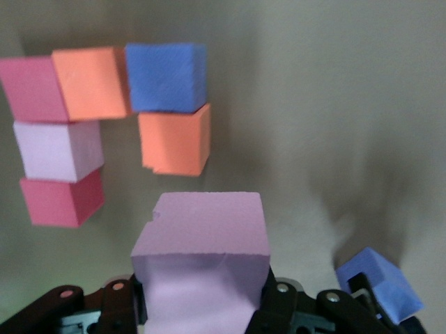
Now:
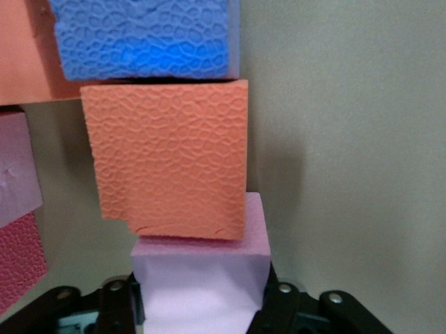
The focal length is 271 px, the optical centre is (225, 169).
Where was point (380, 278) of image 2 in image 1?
[280, 205]
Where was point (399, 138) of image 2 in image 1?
[281, 132]
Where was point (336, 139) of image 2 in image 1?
[251, 132]
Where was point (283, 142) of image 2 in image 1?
[226, 133]
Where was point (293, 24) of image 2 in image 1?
[228, 79]
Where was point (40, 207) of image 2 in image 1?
[102, 165]
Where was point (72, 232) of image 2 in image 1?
[119, 179]
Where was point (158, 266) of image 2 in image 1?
moved
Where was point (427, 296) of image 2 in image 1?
[304, 214]
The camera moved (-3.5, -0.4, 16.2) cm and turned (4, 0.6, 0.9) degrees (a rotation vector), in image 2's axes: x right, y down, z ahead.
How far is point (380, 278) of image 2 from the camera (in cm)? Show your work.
In image 1: (280, 205)
Lens distortion: small
With the camera's turn undone = (280, 205) rotated by (-4, -0.6, -0.9) degrees = (278, 224)
Shift in x = 278 - 380 = -102 px
Pixels from centre = 278 - 225 = 53 px
Depth = (focal length × move right - pixels from centre × move ahead) / shift = (271 × (-3.5) - 53 × 16.2) / (-102) = (-948.5 - 858.6) / (-102) = -1807.1 / (-102) = 17.7 cm
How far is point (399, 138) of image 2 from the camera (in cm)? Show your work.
In image 1: (281, 132)
Lens distortion: small
With the camera's turn undone = (281, 132) rotated by (-4, -0.6, -0.9) degrees = (277, 150)
Shift in x = 277 - 399 = -122 px
Pixels from centre = 277 - 225 = 52 px
Depth = (focal length × move right - pixels from centre × move ahead) / shift = (271 × (-3.5) - 52 × 16.2) / (-122) = (-948.5 - 842.4) / (-122) = -1790.9 / (-122) = 14.7 cm
